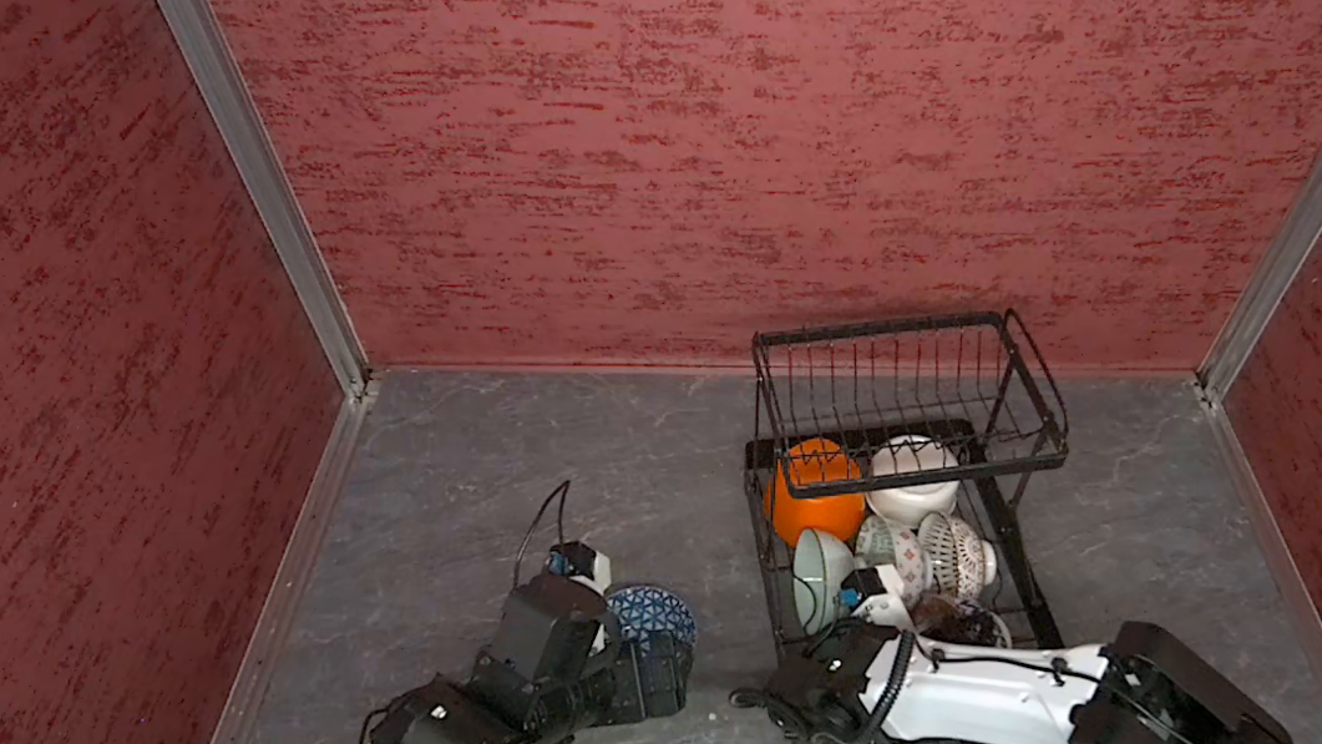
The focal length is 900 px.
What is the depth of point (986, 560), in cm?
95.0
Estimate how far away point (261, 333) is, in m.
1.050
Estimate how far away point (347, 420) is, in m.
1.245
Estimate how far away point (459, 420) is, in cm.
118.6
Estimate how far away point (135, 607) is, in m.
0.831
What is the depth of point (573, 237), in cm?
109.9
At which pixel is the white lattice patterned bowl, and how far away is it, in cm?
(957, 563), 92.2 cm
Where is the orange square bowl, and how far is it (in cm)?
(844, 519), 101.2 cm
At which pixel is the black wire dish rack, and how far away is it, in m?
(844, 414), 0.927 m
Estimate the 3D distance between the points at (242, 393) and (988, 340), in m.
0.821
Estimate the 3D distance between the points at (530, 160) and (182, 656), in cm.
63.0
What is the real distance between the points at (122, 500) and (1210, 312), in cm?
126.0
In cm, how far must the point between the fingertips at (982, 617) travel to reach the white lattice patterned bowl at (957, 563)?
8.1
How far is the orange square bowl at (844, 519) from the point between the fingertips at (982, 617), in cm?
21.2
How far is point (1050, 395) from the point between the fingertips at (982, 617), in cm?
22.0
